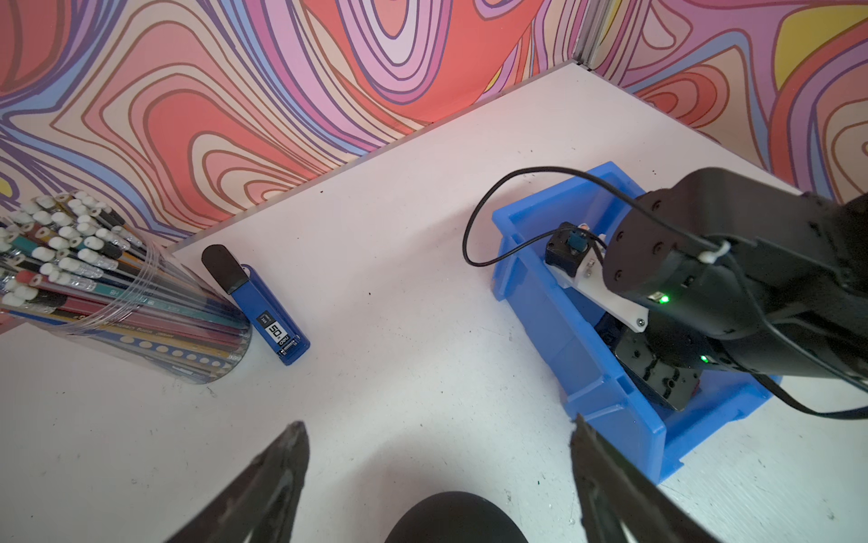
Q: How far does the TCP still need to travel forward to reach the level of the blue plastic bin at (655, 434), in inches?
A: 2.8 in
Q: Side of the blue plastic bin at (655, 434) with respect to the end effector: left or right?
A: right
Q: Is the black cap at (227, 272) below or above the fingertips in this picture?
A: above
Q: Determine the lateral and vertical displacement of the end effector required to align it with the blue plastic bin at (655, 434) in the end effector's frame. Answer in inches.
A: 5.7 in to the right, then 3.8 in down
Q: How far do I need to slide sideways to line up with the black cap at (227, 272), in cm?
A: 23.0 cm to the left
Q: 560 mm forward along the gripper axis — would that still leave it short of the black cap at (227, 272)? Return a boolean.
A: false
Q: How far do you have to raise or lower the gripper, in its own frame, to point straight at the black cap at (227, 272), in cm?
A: 6.9 cm down
